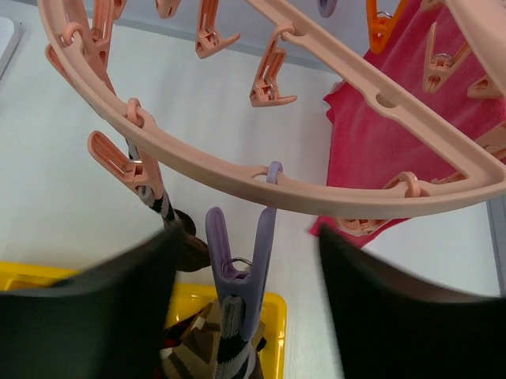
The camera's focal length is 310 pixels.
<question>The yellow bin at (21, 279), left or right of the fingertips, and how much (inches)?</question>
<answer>11.6 in left</answer>
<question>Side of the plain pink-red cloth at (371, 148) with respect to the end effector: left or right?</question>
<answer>Right</answer>
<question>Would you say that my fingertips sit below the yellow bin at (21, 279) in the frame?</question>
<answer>No</answer>
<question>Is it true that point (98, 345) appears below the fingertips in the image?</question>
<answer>Yes</answer>
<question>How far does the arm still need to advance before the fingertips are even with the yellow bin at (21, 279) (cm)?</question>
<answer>About 7.8 cm</answer>
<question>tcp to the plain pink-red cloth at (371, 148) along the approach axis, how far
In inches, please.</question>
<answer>About 9.7 in</answer>
